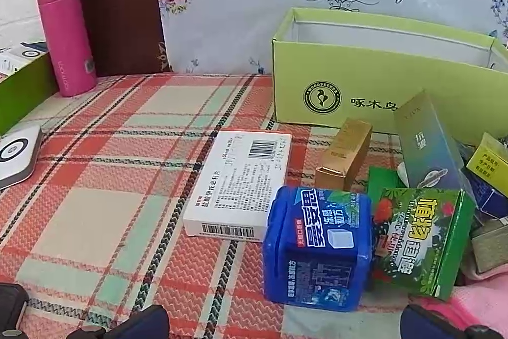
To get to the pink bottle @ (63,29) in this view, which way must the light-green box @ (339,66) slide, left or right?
left

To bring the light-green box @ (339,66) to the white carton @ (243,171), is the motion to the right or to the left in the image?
left

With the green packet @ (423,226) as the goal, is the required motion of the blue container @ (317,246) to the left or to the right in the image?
right

